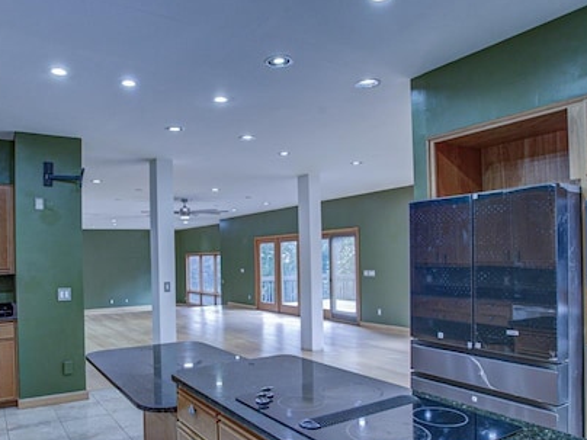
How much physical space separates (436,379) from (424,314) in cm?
39

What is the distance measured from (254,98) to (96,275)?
461 inches

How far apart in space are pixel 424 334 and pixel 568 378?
2.44 ft

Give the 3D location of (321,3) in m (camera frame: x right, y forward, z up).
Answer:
(0.12, 2.40, 1.06)

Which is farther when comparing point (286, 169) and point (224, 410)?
point (286, 169)

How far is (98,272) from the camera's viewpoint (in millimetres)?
13563

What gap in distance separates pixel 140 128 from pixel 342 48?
2.19 m

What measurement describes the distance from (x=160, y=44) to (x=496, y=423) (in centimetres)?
249

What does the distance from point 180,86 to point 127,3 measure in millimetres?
1112

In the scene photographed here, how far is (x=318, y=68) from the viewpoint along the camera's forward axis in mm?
3212

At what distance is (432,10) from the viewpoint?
255 cm

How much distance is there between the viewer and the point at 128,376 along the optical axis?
98.7 inches

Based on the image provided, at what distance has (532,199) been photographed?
8.06ft

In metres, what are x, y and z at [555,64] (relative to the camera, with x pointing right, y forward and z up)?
(1.36, 2.72, 0.81)

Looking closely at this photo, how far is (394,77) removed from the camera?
11.3ft

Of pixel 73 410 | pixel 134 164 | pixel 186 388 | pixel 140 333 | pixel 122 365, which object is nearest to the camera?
pixel 186 388

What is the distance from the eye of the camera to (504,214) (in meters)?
2.57

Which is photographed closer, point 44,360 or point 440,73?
point 440,73

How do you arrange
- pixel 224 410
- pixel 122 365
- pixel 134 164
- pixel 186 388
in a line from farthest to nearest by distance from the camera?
pixel 134 164 > pixel 122 365 > pixel 186 388 > pixel 224 410

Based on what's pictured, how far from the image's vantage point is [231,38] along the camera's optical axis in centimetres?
270

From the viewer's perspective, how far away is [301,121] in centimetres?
437

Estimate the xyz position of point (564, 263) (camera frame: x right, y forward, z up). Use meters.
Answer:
(1.28, 2.41, -0.22)

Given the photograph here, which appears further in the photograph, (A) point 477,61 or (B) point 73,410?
(B) point 73,410
